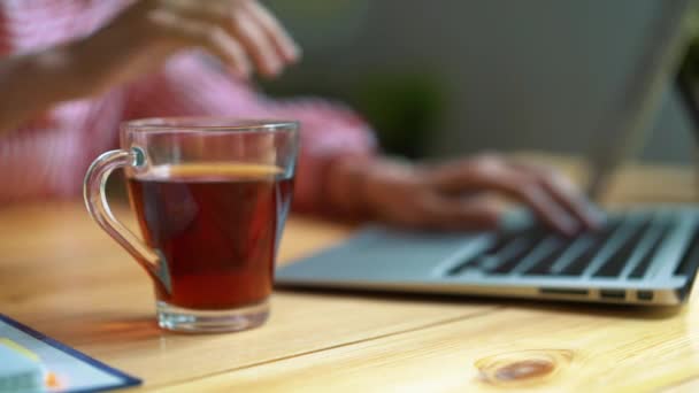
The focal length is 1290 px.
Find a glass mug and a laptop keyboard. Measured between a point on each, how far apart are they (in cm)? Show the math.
Glass mug: at (201, 214), depth ≈ 63.5 cm
Laptop keyboard: at (581, 252), depth ≈ 78.6 cm
Offset across the image ≈ 21.5 cm
Depth offset = 78.6 − 63.5 = 15.1 cm
Distance = √(offset across the image² + depth offset²) = √(21.5² + 15.1²) = 26.3 cm
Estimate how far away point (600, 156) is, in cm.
108.0
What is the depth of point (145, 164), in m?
0.638
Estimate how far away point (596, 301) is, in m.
0.684
